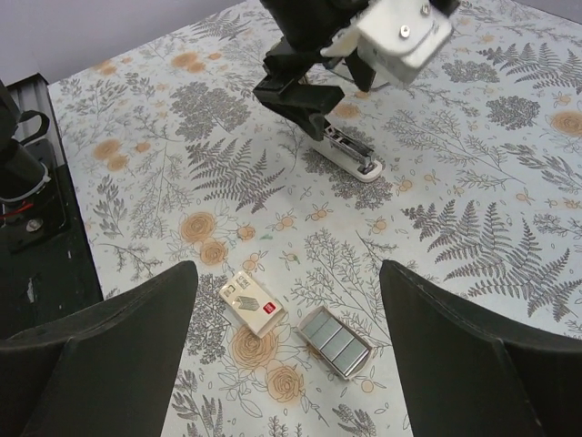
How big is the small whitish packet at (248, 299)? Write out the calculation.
Actual size ≈ 5.7 cm
Edges: (229, 280), (274, 325)
Apparent size = sqrt((274 - 229)^2 + (325 - 280)^2) = 64 px
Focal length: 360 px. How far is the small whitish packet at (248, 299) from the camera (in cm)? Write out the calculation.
Depth = focal length * actual size / apparent size = 360 * 5.7 / 64 = 32.1 cm
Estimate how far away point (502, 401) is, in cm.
6.3
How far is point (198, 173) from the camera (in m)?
0.434
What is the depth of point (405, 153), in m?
0.401
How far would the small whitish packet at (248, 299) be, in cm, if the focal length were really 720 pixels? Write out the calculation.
Depth = focal length * actual size / apparent size = 720 * 5.7 / 64 = 64.1 cm
